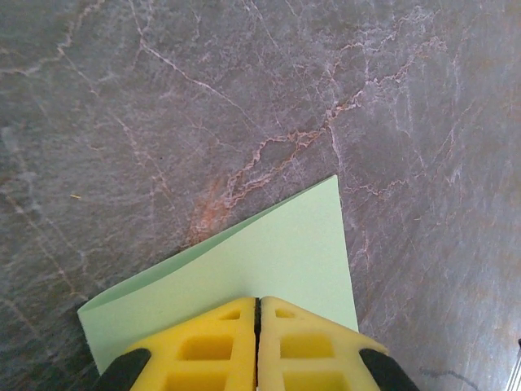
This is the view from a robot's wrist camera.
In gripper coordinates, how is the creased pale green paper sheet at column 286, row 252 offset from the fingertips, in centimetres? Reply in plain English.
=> Looks like 0.8 cm right, 1.0 cm up and 1.6 cm forward.
